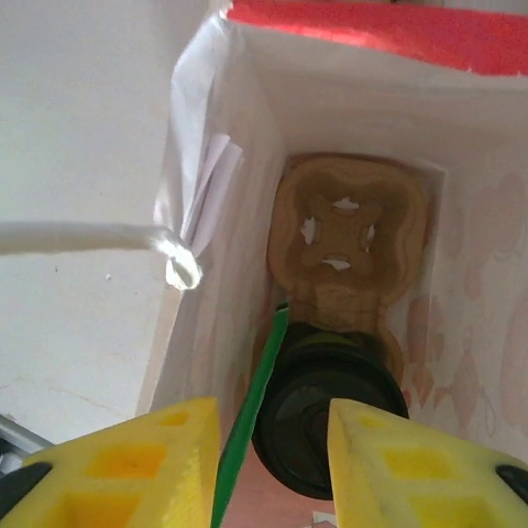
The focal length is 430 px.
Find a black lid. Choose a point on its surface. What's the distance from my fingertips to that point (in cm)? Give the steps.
Where the fingertips would meet: at (275, 418), depth ≈ 9.4 cm
Black lid: at (319, 373), depth ≈ 22.9 cm
Ahead = object depth - fingertip depth = 22.9 - 9.4 = 13.5 cm
Right of the fingertips ≈ 2.5 cm
Down from the fingertips ≈ 2.4 cm
Total distance = sqrt(ahead^2 + right^2 + down^2) = sqrt(13.5^2 + 2.5^2 + 2.4^2) = 13.9 cm
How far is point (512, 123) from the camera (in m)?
0.158
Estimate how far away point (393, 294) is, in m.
0.307
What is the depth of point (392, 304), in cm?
30.9
